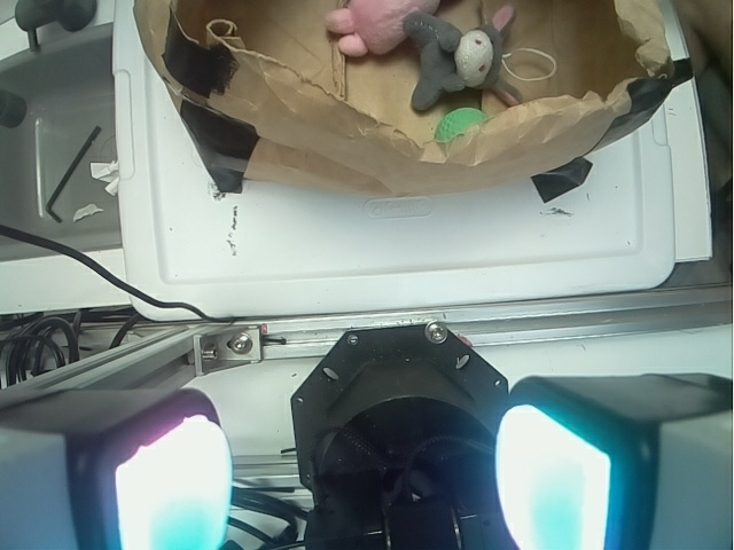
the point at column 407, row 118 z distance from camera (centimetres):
27.1
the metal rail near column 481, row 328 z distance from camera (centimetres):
27.2
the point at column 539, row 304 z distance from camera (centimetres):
27.0
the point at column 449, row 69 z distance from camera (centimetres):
25.3
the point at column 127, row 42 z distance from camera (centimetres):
28.7
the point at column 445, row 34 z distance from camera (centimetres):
24.4
